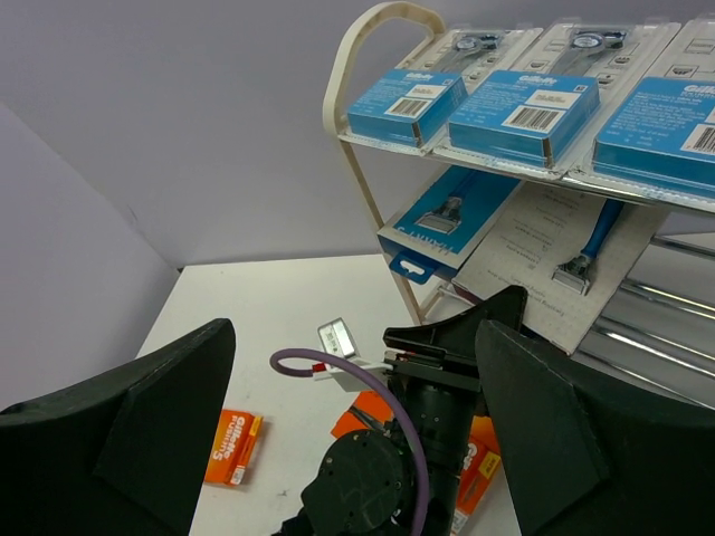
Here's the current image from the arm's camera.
Q1. In an unaltered print of this photo, which half, right or left, should you tell a friend to check for the orange box near (x=239, y=427)?
A1. Left.

Q2. If the blue boxed pack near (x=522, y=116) is the target, which direction of camera turn would correct the aim, right or left?
A2. Right.

Q3. Dragging the blue boxed pack to the left in the image: away from the centre or toward the centre?
A3. Toward the centre.

